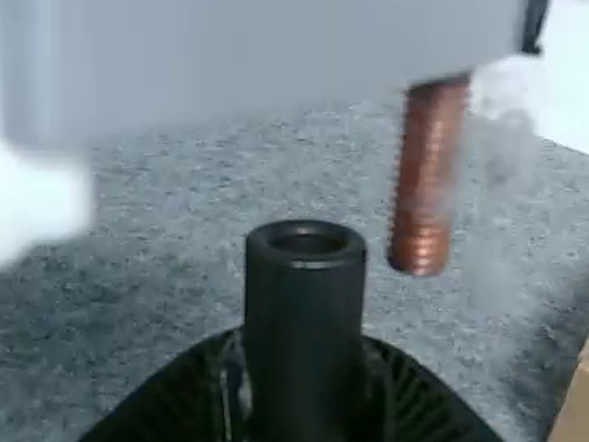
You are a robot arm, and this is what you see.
For this image, determine the depth of the surface at column 354, row 282. Roughly is fine.
about 4 inches
Looking at this photo, what's the depth of the surface at column 367, row 218? Roughly is fine.
about 15 inches
Checking: how far is the surface at column 445, row 122 from my camera right now? Roughly is fine.
about 4 inches
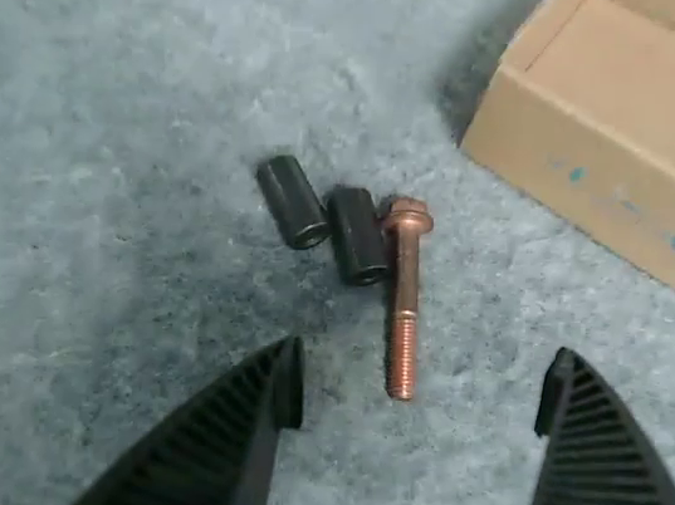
For this image, determine the depth of the surface at column 69, row 222. Roughly is fine.
about 8 inches
Looking at this photo, what's the depth of the surface at column 391, row 10? Roughly is fine.
about 11 inches
Checking: how far is the surface at column 171, row 113 from my camera right now? Roughly is fine.
about 9 inches
